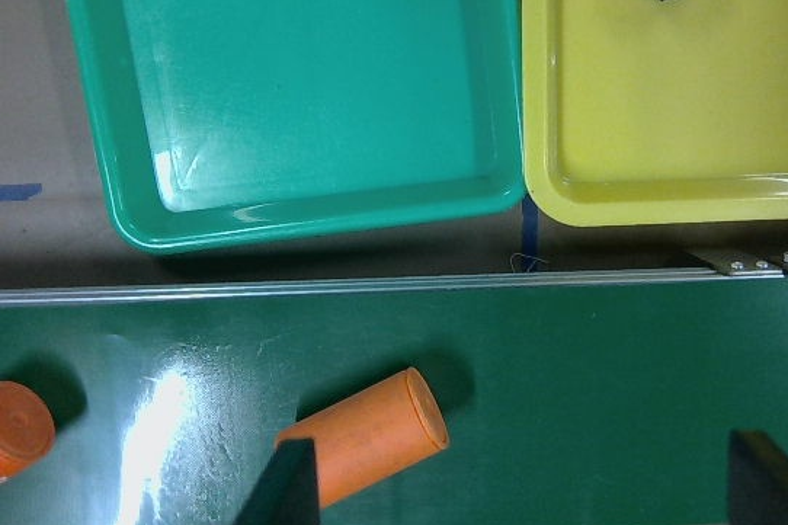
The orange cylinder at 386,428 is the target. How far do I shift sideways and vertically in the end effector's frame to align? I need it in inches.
Move 2.2 in left and 2.9 in down.
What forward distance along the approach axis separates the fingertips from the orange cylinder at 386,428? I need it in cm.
Still 18.4 cm.
